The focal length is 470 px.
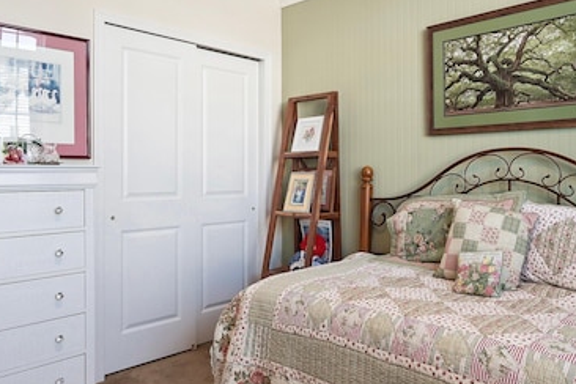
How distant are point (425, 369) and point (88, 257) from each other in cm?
158

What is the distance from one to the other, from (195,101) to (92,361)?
1679mm

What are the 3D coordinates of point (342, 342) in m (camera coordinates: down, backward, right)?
(0.54, -1.67, 0.20)

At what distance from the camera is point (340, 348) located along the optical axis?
1677mm

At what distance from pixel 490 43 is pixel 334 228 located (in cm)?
150

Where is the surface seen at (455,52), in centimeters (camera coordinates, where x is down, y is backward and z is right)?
(-78, -257, 95)

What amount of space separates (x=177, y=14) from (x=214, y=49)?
0.33 meters

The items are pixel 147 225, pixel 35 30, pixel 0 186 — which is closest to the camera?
pixel 0 186

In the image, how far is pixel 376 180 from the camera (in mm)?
3010

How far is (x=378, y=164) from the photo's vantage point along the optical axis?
300 centimetres

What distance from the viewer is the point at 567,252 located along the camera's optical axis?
182 cm

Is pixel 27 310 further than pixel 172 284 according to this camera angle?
No

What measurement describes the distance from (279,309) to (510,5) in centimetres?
193

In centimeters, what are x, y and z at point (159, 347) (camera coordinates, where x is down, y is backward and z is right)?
(97, -301, -79)

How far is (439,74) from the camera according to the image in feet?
8.70

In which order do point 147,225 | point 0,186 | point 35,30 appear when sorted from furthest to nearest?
point 147,225 > point 35,30 > point 0,186

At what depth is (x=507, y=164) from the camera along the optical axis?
7.87 ft

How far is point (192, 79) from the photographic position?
3.14 meters

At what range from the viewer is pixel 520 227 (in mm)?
1918

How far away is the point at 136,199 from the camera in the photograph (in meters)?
2.90

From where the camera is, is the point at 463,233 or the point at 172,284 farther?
the point at 172,284

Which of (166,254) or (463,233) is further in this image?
(166,254)

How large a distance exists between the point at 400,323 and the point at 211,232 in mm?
1940
